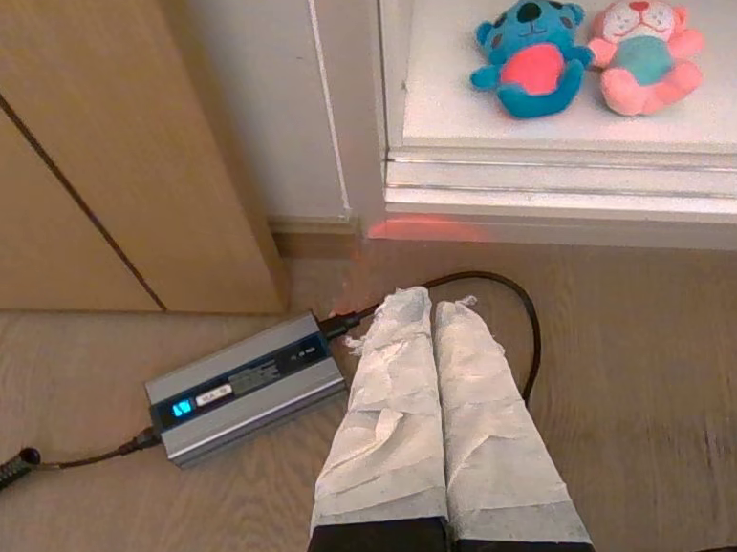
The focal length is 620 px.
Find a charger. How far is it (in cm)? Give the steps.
Pixel: (245, 390)
Edges: (153, 429), (329, 349)
Size in the image = √((329 - 153)² + (429 - 349)²) = 193 px
Physical size ≈ 22.8 cm
Distance = focal length × physical size / size in the image = 620 × 22.8 / 193 = 73.2 cm
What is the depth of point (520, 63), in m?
0.801
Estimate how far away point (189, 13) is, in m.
0.459
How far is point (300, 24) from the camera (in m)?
0.561
